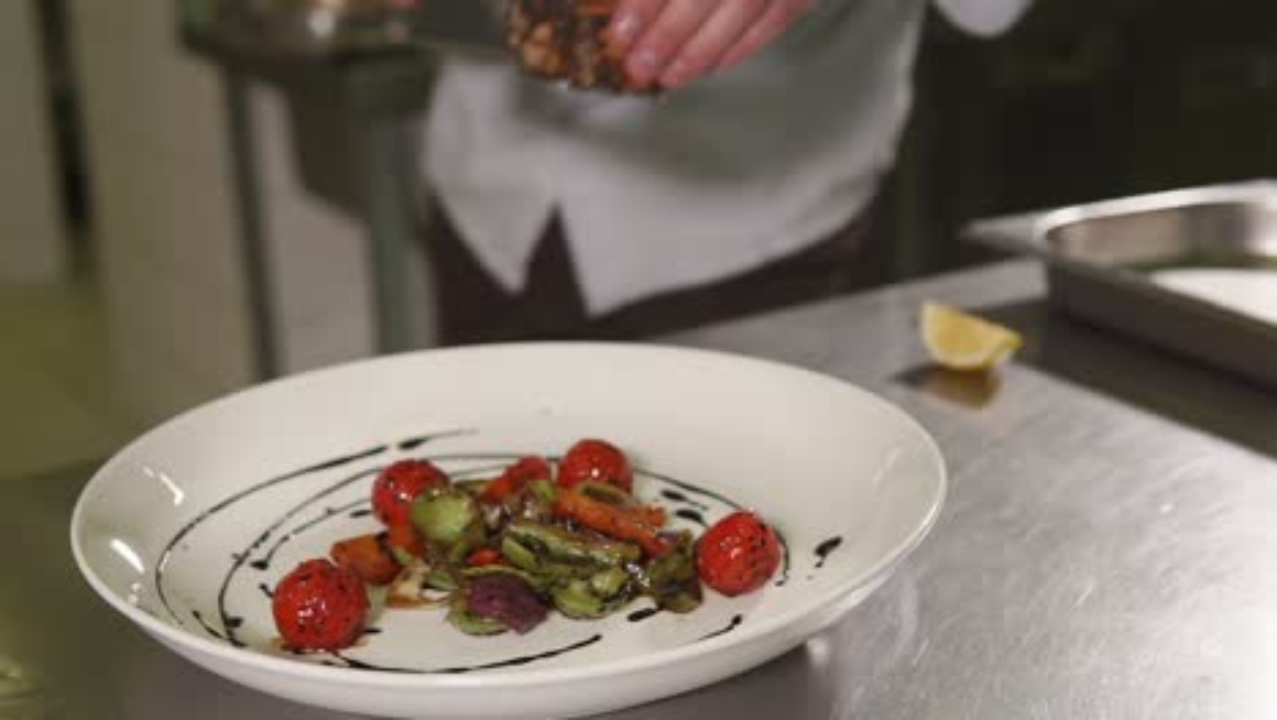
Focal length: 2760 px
What's the physical length of the food on plate at 519,549?
7.5 in
Width across the lemon wedge at 964,339, please.
1.1 in
Which is at a greater distance from the camera, the lemon wedge at 964,339 or the food on plate at 519,549?
The lemon wedge
